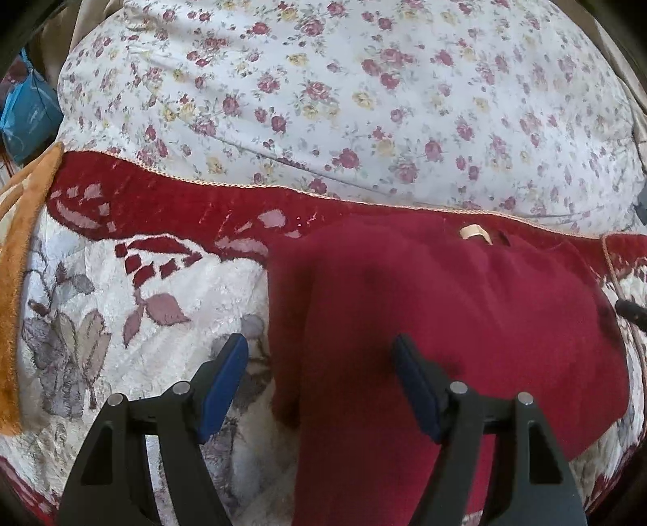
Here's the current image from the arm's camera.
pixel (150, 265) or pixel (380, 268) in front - Pixel (380, 268)
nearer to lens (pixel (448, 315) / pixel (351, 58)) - Pixel (448, 315)
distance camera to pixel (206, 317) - 171 mm
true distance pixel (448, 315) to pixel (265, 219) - 187 mm
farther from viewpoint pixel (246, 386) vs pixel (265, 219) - Pixel (265, 219)
